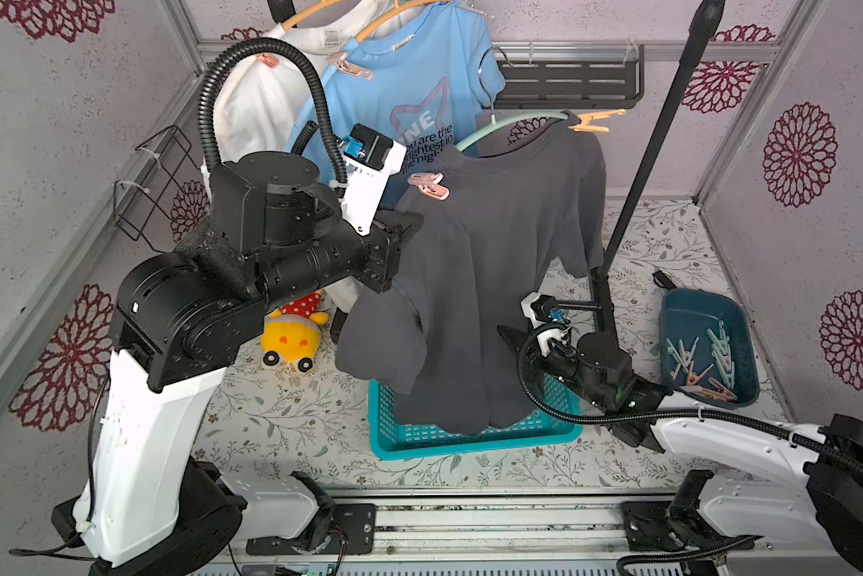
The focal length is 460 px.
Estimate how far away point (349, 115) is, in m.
0.65
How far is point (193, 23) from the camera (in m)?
0.91
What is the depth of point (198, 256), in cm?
36.1
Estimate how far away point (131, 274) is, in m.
0.32
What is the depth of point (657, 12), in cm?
90.5
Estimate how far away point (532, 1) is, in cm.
89.0
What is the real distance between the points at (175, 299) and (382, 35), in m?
0.54
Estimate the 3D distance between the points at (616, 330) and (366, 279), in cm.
68.4
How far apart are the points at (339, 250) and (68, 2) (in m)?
0.62
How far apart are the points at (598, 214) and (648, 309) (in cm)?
38.0
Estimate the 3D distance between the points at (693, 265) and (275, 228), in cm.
102.7
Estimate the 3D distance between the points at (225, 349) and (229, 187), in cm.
11.6
